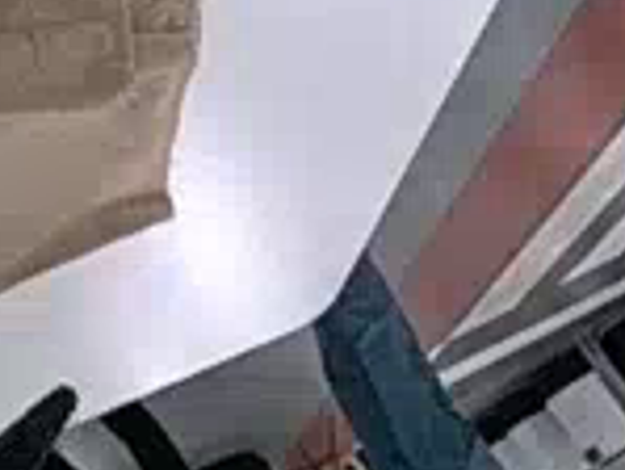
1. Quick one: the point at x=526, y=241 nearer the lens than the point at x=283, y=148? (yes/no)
No.
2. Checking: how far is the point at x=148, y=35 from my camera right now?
Maybe 0.35 meters.
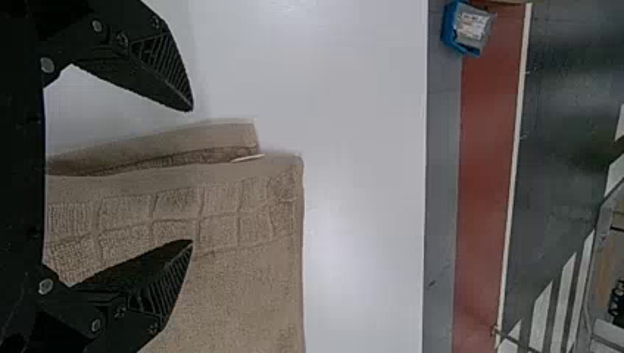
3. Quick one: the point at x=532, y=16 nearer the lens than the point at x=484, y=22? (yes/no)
No.
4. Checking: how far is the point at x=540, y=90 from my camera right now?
Maybe 2.73 meters.
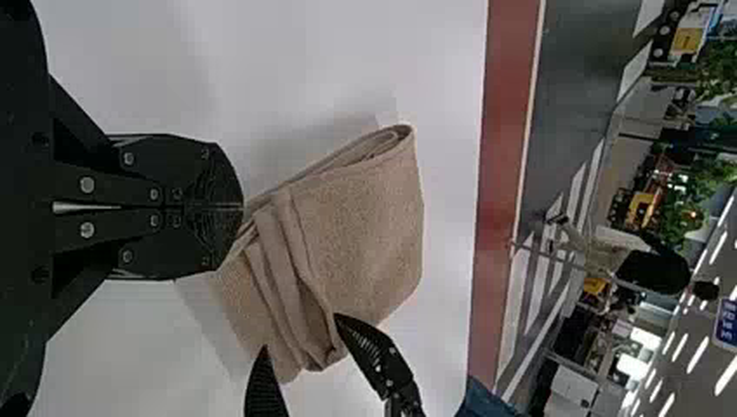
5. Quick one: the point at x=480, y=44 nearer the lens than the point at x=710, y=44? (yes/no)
Yes.
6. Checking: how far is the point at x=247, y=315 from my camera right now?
Maybe 0.29 meters.
